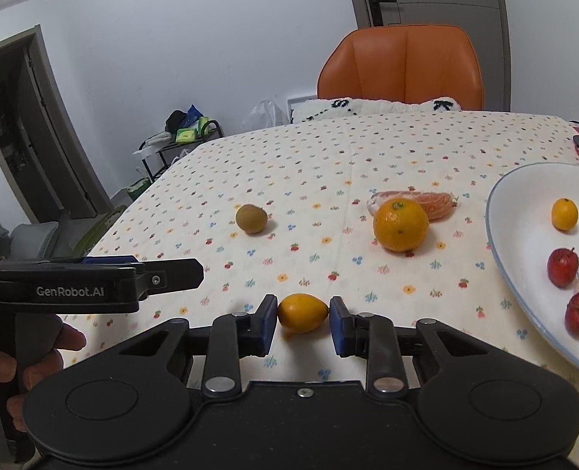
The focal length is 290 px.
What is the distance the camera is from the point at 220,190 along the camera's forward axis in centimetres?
34.9

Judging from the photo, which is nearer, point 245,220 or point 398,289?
point 398,289

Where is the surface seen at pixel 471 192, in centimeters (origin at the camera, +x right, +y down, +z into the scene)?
(16.6, -3.9, 22.3)

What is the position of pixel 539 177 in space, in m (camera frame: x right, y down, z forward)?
(0.204, -0.048, 0.166)

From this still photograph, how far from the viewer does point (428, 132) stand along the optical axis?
13.51 inches

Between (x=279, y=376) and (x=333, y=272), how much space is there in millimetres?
83

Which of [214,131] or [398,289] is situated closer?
[398,289]

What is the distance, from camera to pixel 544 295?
12.3cm

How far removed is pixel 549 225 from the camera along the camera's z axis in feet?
0.51

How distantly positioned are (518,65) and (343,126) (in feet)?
4.82

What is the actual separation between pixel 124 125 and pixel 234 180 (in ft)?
7.45

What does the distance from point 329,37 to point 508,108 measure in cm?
115.1

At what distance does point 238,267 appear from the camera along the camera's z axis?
0.23 meters

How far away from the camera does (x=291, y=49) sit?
1410 millimetres

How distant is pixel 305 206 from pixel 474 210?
6.15 inches

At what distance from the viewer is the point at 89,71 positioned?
5.527 feet

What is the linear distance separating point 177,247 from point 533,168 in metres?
0.34

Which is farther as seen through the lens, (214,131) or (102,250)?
(214,131)

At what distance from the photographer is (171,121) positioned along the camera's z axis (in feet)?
5.72

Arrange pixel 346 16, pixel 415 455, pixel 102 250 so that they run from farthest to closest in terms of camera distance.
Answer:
pixel 346 16 > pixel 102 250 > pixel 415 455

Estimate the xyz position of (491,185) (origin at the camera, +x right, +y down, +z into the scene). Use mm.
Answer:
(192, -47, 222)

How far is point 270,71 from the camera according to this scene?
1.53m

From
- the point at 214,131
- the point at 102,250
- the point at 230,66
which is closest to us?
the point at 102,250
